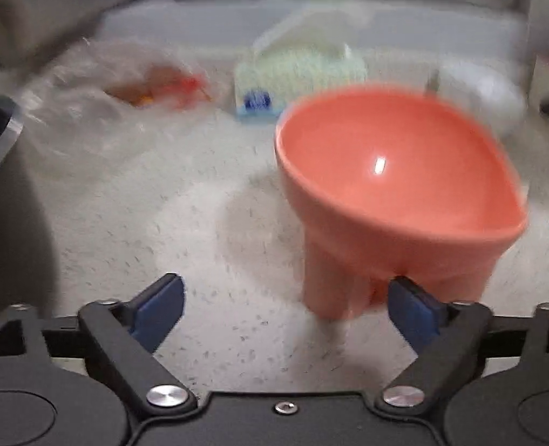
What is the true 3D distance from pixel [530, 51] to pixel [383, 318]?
It's about 39.8 centimeters.
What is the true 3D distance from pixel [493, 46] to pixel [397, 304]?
It's about 42.0 centimeters.
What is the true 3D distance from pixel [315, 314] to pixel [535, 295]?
It's about 14.2 centimeters.
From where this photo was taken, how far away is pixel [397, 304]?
About 12.3 centimeters.
